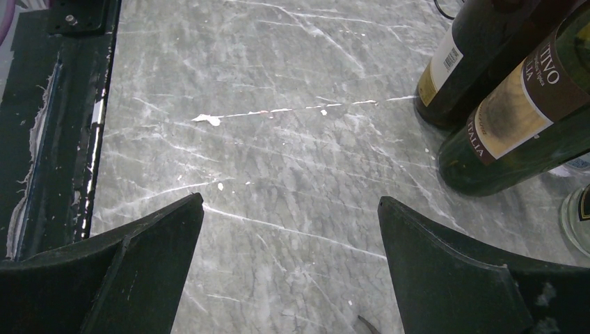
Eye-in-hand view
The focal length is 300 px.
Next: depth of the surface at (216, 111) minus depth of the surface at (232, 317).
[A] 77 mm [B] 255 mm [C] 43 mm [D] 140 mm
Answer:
A
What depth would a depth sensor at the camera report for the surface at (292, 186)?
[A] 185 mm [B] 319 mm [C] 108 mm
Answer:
B
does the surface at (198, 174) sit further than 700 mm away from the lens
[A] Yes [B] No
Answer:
B
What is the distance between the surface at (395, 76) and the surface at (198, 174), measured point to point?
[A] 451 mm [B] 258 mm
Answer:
B
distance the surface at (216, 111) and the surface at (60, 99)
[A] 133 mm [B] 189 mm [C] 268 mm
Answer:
B
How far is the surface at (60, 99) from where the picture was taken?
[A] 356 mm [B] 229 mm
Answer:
A
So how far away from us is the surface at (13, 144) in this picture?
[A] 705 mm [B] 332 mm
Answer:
B
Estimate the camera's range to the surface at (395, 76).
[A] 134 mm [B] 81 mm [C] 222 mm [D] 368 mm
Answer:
D
